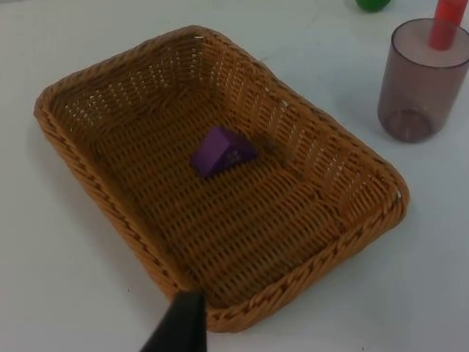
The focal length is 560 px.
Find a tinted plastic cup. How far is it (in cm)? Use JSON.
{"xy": [423, 77], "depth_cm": 48.7}
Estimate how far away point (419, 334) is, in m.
0.418
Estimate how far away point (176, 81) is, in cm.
60.2
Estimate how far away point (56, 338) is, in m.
0.430
